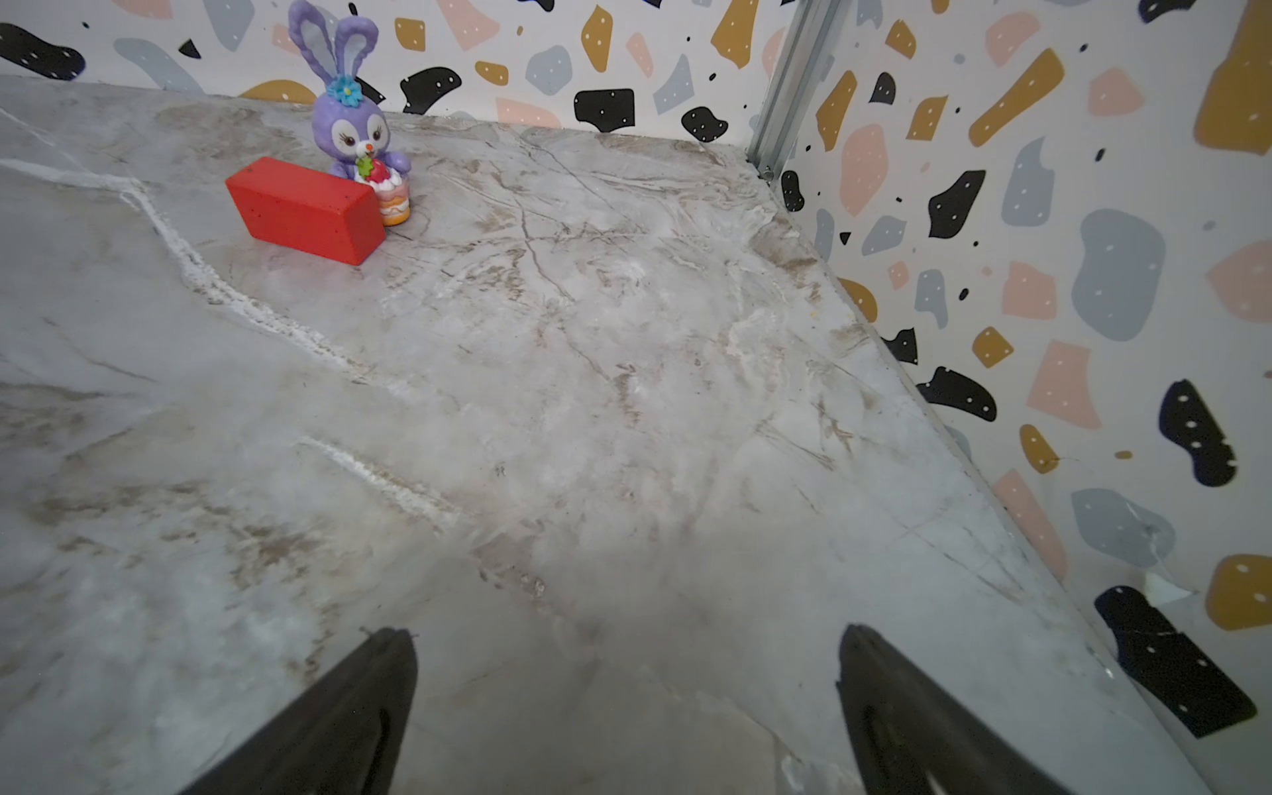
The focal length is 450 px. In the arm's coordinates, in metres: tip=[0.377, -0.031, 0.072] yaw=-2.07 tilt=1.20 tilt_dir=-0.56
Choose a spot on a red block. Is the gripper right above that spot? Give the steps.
Red block: pixel (306, 210)
Going straight down, the gripper lands at: (599, 706)
Offset right in the picture ≈ -0.156 m
Offset up in the picture ≈ 0.177 m
Picture right, in the arm's axes = (cos(yaw), sin(yaw)) = (cos(-2.07), sin(-2.07)) = (-0.479, -0.878)
Picture up, in the arm's axes = (-sin(yaw), cos(yaw)) = (0.878, -0.479)
Move = offset right × picture right + offset up × picture up = -0.156 × (-0.479, -0.878) + 0.177 × (0.878, -0.479) = (0.230, 0.052) m
Goal = tip + move = (0.377, -0.031) + (0.230, 0.052) = (0.607, 0.021) m
Distance to move = √(0.230² + 0.052²) = 0.236 m
Lined up (within 0.02 m)? 0.236 ≥ 0.02, so no
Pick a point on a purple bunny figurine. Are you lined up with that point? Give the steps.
Purple bunny figurine: pixel (352, 124)
Going straight down, the gripper lands at: (599, 706)
Offset right in the picture ≈ -0.146 m
Offset up in the picture ≈ 0.222 m
Picture right, in the arm's axes = (cos(yaw), sin(yaw)) = (cos(-2.07), sin(-2.07)) = (-0.479, -0.878)
Picture up, in the arm's axes = (-sin(yaw), cos(yaw)) = (0.878, -0.479)
Move = offset right × picture right + offset up × picture up = -0.146 × (-0.479, -0.878) + 0.222 × (0.878, -0.479) = (0.265, 0.022) m
Goal = tip + move = (0.377, -0.031) + (0.265, 0.022) = (0.642, -0.009) m
Distance to move = √(0.265² + 0.022²) = 0.266 m
Lined up (within 0.02 m)? 0.266 ≥ 0.02, so no
